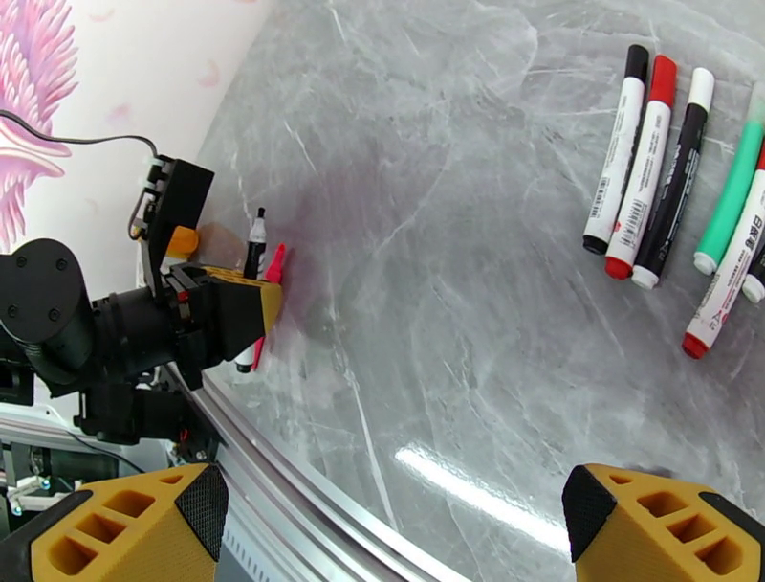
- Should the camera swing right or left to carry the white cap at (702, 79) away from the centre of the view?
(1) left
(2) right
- (1) left
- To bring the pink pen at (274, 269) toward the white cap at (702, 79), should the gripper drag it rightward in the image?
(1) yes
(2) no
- (1) yes
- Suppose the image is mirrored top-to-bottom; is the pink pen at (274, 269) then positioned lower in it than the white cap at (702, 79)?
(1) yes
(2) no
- (2) no
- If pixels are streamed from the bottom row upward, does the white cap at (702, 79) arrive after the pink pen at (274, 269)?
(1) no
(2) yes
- (2) yes
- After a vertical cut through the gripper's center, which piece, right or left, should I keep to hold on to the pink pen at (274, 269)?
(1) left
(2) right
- (1) left
